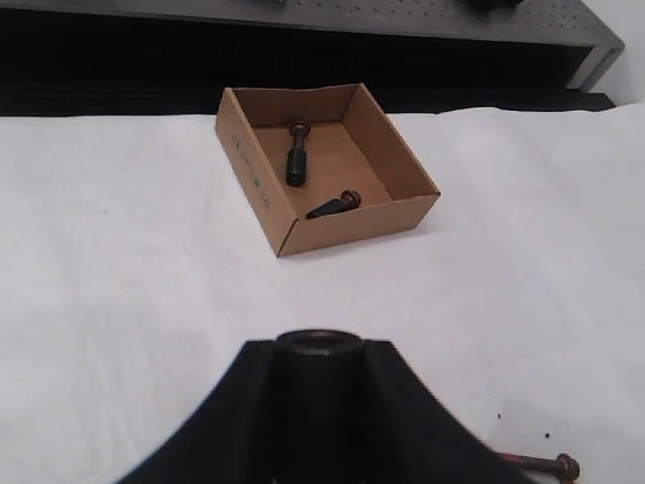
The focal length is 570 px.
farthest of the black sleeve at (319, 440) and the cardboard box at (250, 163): The cardboard box.
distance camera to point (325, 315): 44.2cm.
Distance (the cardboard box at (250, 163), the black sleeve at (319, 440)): 38.2cm.
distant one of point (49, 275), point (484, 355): Point (484, 355).
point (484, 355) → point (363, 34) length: 35.7cm.
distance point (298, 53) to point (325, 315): 30.1cm.
